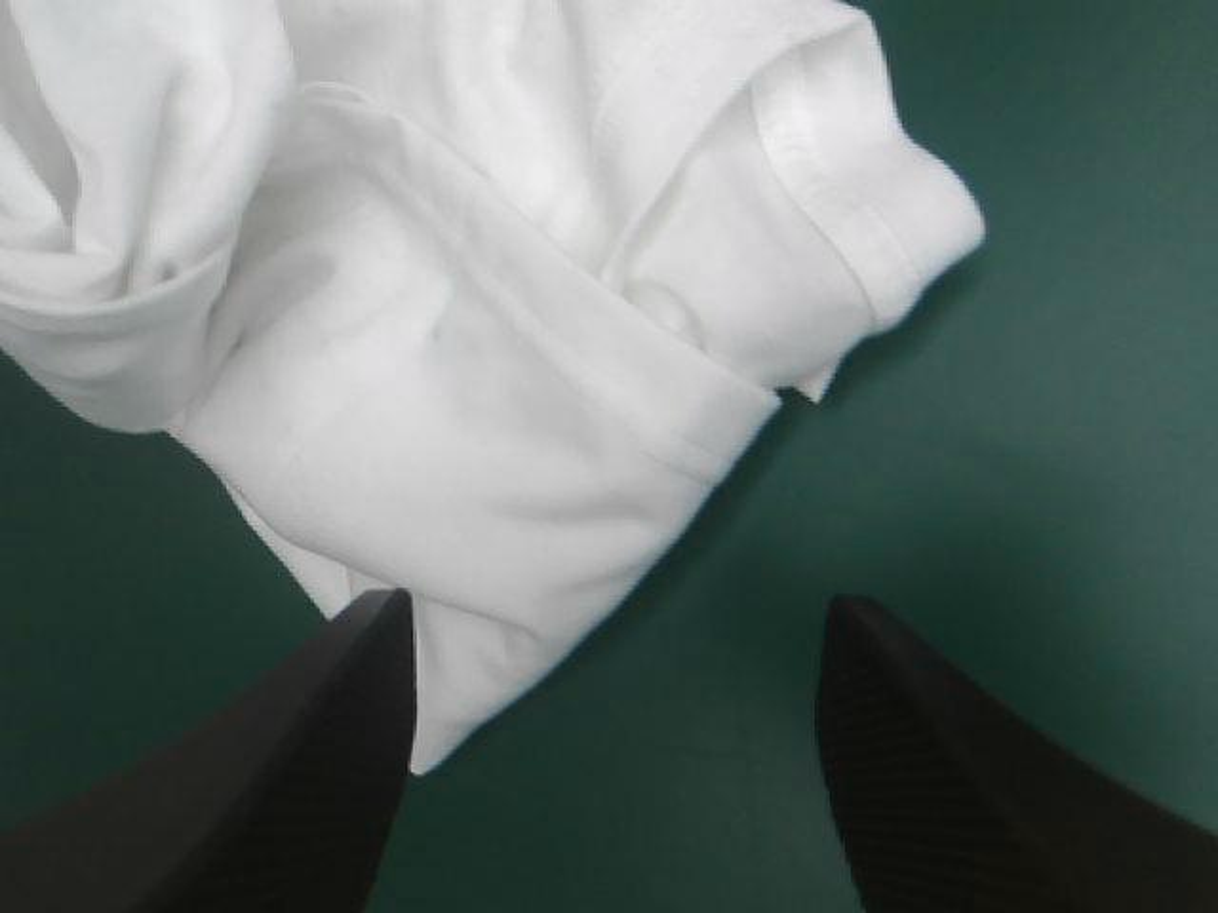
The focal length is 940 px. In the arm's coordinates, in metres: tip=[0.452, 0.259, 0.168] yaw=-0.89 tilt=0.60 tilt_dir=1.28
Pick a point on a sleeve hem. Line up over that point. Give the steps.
Sleeve hem: at (887, 198)
Spot straight below the gripper: (749, 612)
Error right in the picture ≈ 0.031 m
Error up in the picture ≈ 0.078 m
Picture right, in the arm's axes = (cos(yaw), sin(yaw)) = (cos(-0.89), sin(-0.89)) = (0.629, -0.777)
Picture up, in the arm's axes = (-sin(yaw), cos(yaw)) = (0.777, 0.629)
Move = error right * picture right + error up * picture up = 0.031 * (0.629, -0.777) + 0.078 * (0.777, 0.629) = (0.080, 0.025) m
Goal = tip + move = (0.452, 0.259) + (0.080, 0.025) = (0.532, 0.284) m
Distance to move = sqrt(0.080^2 + 0.025^2) = 0.084 m
Lined up before moving (within 0.02 m)? 0.084 >= 0.02, so no
